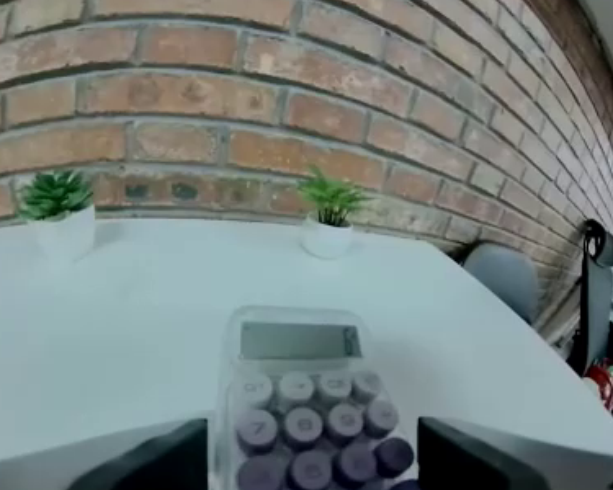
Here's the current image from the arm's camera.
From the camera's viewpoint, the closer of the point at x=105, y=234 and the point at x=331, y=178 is the point at x=105, y=234.
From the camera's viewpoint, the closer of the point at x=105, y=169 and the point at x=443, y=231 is the point at x=105, y=169.
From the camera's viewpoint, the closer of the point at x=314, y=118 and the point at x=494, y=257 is the point at x=314, y=118.
